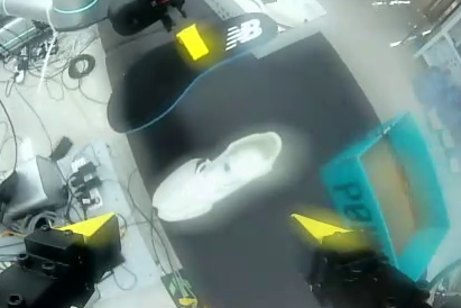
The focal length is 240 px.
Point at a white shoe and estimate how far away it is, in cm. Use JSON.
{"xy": [200, 182], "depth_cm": 43.1}
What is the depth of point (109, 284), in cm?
95.6
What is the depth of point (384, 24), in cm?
196.2
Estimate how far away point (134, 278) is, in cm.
99.1
